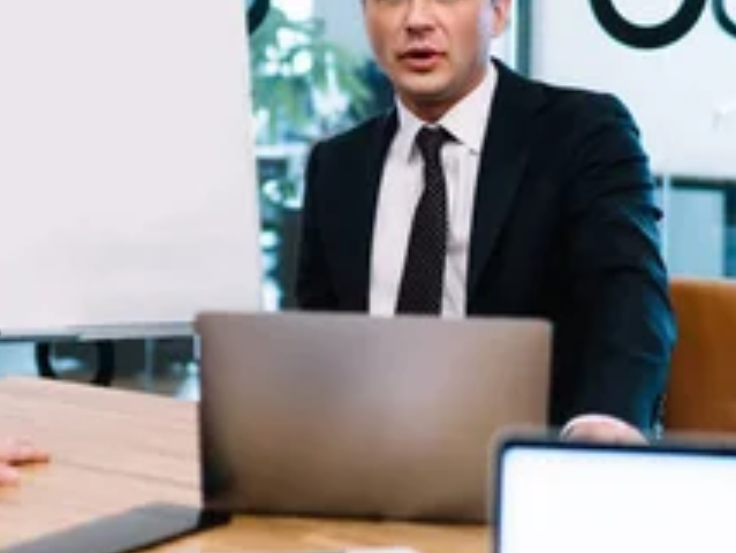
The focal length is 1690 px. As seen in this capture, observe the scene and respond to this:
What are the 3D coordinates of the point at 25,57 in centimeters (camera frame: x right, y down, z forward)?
(-66, -42, 322)

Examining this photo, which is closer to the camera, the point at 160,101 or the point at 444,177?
the point at 444,177

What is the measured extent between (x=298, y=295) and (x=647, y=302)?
1.74 feet

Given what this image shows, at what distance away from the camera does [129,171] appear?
3316 mm

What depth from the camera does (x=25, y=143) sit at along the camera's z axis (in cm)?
321

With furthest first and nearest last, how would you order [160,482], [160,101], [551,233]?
[160,101], [551,233], [160,482]

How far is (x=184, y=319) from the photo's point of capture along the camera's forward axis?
3.32 meters

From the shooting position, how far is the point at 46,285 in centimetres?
321

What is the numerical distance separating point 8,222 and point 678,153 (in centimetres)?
174

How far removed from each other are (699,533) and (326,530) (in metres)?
0.64

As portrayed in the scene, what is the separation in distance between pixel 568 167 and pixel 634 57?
1.74m

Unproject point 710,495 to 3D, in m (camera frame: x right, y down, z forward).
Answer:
(0.21, 0.13, 1.10)

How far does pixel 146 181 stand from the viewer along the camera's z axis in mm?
3336

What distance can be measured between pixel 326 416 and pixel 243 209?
179cm

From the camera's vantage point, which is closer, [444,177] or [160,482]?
[160,482]

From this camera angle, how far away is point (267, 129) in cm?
467

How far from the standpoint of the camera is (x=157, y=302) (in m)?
3.31

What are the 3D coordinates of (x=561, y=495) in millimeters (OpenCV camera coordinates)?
(120, 137, 1114)

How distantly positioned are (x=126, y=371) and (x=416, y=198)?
2293mm

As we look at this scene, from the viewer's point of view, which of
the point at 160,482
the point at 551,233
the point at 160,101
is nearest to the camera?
the point at 160,482

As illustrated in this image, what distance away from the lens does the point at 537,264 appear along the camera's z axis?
2.46 meters

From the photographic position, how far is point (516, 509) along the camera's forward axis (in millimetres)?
1114
